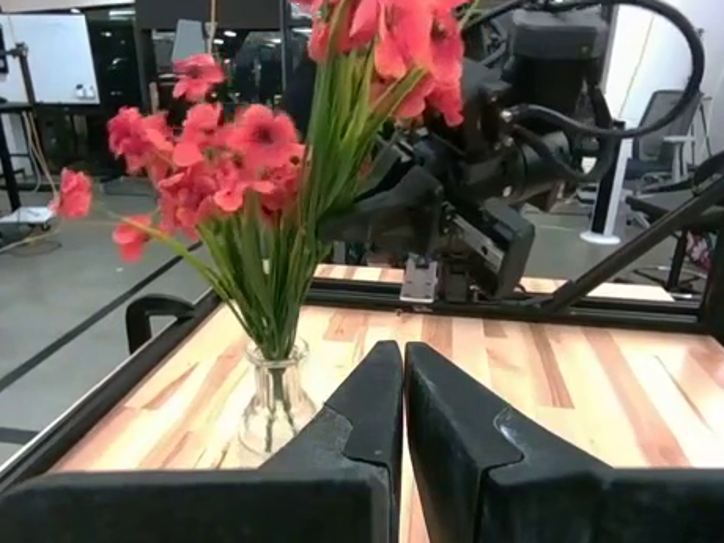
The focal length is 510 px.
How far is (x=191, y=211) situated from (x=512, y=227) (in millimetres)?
186

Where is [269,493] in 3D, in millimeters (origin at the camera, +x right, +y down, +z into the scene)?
(-6, 15, 35)

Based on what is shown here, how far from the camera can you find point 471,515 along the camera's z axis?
0.204ft

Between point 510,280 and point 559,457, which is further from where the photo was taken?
point 510,280

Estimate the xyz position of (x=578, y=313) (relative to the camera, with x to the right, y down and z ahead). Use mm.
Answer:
(317, 63, 750)

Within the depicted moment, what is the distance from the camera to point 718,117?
12.750ft

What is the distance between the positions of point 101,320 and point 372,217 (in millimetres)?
2732

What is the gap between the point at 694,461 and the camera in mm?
479

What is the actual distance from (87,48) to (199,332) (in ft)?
17.164

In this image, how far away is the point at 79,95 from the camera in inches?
194.09

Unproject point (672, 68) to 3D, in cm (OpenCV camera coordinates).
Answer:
(267.0, -174.4, 440.5)

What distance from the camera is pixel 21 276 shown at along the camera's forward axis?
3.193 metres

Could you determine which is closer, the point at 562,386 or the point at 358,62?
the point at 358,62

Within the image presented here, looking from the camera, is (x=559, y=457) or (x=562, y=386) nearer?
(x=559, y=457)

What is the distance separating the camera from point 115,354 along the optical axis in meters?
2.328

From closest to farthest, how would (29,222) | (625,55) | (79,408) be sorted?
(79,408), (29,222), (625,55)

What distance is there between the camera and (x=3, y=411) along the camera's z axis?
74.80 inches

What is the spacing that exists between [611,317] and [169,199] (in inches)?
26.21

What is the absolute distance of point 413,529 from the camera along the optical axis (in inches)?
15.80

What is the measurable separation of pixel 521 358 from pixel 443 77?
0.484m

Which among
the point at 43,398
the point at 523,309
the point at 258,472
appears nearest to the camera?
the point at 258,472

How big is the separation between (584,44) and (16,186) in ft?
15.692

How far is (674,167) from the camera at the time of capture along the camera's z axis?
3945mm
